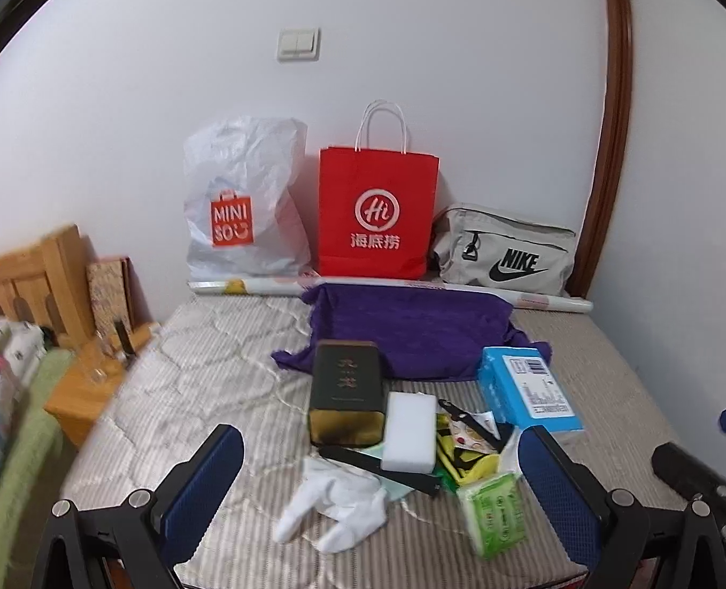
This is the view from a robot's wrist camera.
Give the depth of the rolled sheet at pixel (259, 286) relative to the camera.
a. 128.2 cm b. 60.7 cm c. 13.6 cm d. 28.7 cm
b.

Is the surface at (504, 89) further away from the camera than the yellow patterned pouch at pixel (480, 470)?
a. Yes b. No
a.

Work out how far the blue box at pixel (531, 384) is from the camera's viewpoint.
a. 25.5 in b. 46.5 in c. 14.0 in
c.

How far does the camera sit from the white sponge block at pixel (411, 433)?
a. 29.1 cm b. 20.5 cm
a.

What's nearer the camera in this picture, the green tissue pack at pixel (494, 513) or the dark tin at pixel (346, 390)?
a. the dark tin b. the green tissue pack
b.

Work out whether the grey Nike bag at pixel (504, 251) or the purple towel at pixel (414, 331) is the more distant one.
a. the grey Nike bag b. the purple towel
a.

